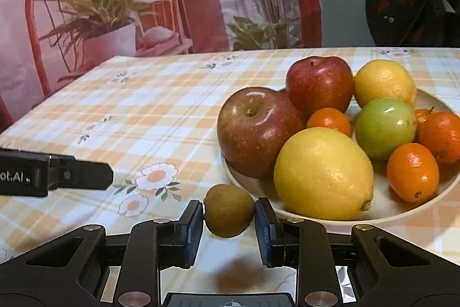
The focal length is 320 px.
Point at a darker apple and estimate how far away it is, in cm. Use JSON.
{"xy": [256, 119], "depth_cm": 21.1}
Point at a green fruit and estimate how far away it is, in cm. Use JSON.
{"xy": [386, 123], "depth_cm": 19.9}
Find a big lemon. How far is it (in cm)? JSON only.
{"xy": [379, 79], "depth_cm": 24.1}
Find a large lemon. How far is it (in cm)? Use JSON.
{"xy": [322, 171], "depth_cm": 16.4}
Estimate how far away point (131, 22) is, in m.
0.745
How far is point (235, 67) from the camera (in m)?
0.478
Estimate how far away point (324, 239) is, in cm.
8.5
